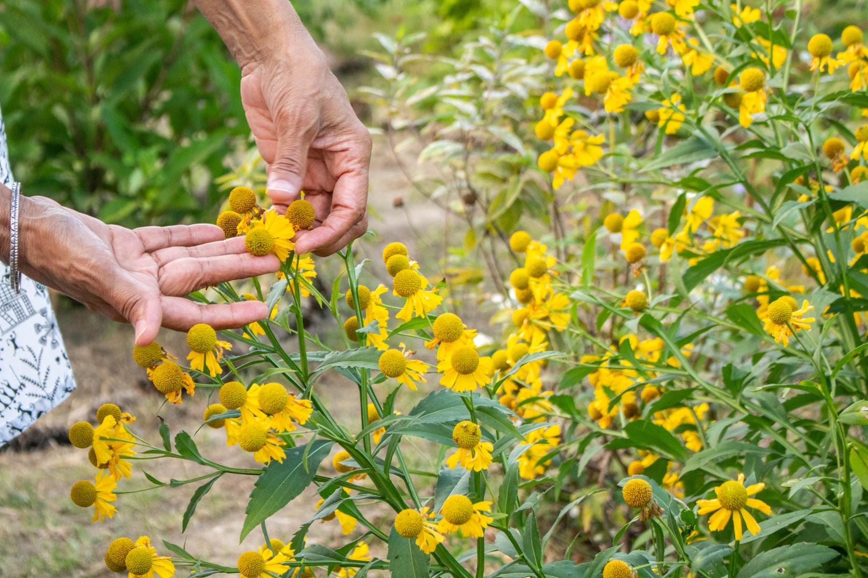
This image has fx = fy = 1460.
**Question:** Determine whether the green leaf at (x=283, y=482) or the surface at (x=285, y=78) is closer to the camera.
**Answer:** the green leaf at (x=283, y=482)

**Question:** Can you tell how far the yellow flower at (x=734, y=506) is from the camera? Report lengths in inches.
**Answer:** ~33 in

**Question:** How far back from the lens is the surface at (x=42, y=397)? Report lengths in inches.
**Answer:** ~43 in

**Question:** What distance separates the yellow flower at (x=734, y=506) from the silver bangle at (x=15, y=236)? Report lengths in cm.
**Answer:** ~44 cm

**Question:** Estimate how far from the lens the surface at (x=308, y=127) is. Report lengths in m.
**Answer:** ~0.95 m

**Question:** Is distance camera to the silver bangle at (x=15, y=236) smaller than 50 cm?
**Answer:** no

